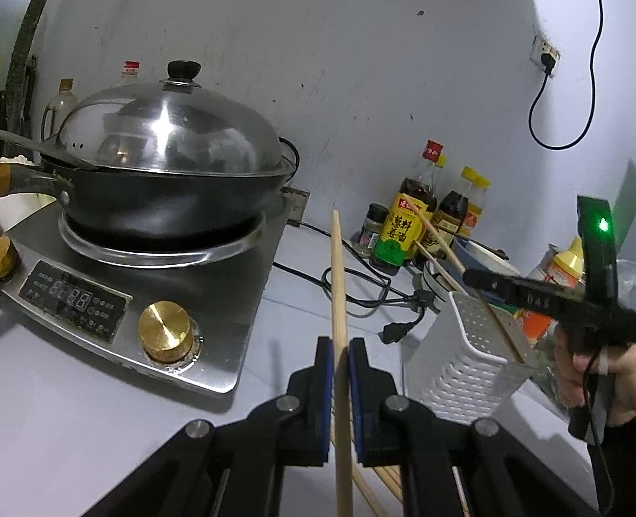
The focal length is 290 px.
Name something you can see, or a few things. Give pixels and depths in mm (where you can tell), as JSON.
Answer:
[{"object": "white perforated utensil holder", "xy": [470, 365], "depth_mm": 210}, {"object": "white counter", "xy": [80, 412]}]

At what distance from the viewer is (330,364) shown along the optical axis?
104mm

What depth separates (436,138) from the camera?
54.3 centimetres

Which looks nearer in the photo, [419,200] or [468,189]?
[419,200]

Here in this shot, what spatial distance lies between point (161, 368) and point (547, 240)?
92.1 cm

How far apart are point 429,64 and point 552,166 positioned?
42.7cm

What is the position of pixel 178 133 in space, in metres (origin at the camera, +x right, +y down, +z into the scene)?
(-0.122, -0.108, 0.214)

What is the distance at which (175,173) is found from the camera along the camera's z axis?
0.19 meters

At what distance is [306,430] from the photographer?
0.238ft

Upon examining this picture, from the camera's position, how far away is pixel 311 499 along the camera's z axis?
0.17 m

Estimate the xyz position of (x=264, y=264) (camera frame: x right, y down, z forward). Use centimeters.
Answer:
(-5.5, 0.6, 29.6)

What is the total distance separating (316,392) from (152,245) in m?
0.22

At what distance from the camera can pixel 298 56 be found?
18.34 inches

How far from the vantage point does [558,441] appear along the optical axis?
24.4cm

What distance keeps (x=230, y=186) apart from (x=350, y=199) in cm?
41.0

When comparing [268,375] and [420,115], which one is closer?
[268,375]

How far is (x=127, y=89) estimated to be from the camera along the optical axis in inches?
8.06
